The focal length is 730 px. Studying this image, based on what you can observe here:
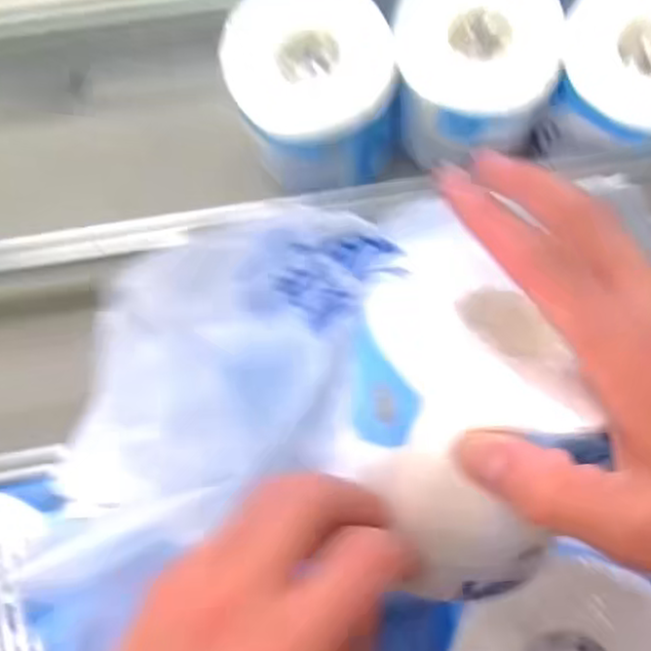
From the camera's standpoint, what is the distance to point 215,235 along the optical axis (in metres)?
0.33

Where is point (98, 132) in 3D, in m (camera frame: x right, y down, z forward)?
(-0.188, -0.160, 0.642)

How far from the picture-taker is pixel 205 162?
2.181 ft

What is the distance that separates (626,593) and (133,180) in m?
0.52

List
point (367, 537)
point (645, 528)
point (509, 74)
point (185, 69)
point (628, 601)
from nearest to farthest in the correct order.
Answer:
point (645, 528), point (367, 537), point (628, 601), point (509, 74), point (185, 69)

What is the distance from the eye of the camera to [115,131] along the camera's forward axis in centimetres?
64.6

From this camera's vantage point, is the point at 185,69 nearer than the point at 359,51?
No

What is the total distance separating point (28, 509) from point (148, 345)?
19.6cm

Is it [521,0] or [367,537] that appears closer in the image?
[367,537]

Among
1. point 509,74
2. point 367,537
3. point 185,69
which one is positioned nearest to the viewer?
point 367,537

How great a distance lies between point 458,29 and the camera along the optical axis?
1.636 ft

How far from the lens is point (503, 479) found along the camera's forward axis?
0.23 m

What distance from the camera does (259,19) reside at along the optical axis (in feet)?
1.66

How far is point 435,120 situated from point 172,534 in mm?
337

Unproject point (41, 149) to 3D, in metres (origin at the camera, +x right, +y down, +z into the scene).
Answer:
(-0.231, -0.142, 0.630)

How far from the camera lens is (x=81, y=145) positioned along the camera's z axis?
0.64 meters

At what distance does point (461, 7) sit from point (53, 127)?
34.1 centimetres

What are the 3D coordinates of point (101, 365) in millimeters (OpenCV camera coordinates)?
(-95, 18, 318)

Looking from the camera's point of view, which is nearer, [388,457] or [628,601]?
[388,457]

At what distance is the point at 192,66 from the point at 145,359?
15.78 inches

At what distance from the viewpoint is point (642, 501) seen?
0.21 metres

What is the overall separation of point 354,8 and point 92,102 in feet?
0.82

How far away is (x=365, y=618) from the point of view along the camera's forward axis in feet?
0.76
